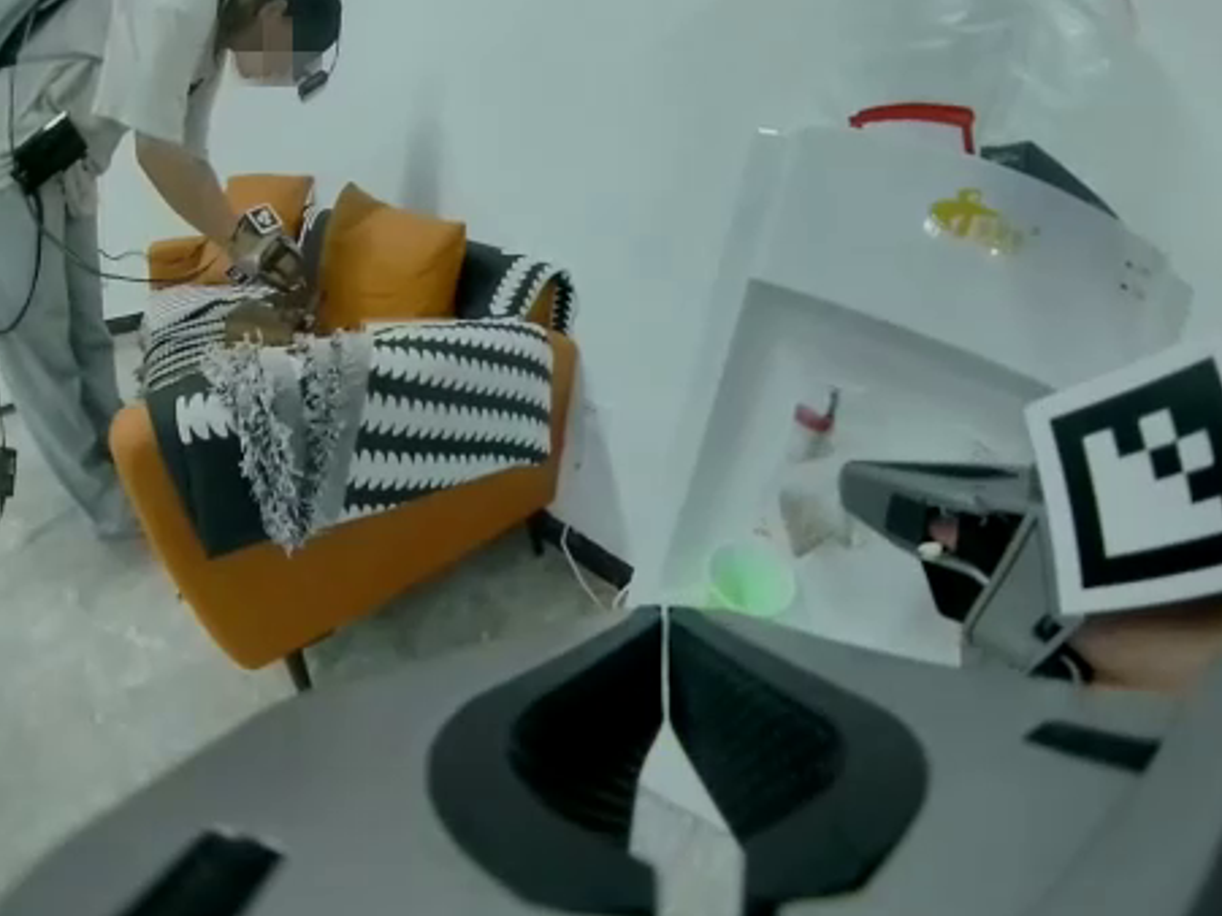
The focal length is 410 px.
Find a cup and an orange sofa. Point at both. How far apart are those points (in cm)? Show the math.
Cup: at (749, 578), depth ≈ 32.0 cm
Orange sofa: at (345, 537), depth ≈ 43.7 cm
Offset across the image ≈ 49.1 cm
Depth offset = 43.7 - 32.0 = 11.7 cm
Distance = √(offset across the image² + depth offset²) = √(49.1² + 11.7²) = 50.5 cm
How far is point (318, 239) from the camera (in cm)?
107.6
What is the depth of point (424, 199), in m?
0.881
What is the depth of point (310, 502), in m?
0.344
